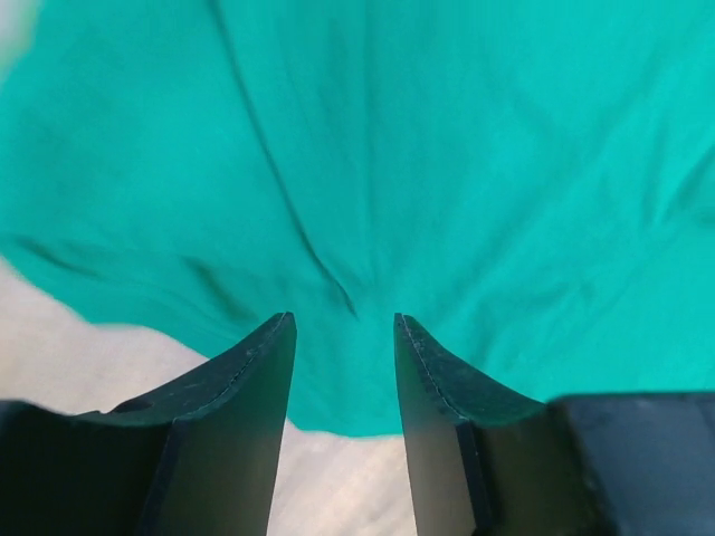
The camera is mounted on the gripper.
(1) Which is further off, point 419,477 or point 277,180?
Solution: Point 277,180.
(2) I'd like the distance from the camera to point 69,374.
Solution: Around 9 inches.
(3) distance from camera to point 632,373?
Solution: Around 11 inches.
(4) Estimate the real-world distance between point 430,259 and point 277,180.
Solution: Around 4 inches.
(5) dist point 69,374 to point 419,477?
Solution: Around 9 inches.
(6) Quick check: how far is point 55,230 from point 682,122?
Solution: Around 12 inches.
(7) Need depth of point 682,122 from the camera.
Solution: Around 9 inches.
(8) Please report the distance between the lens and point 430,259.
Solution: Around 9 inches.
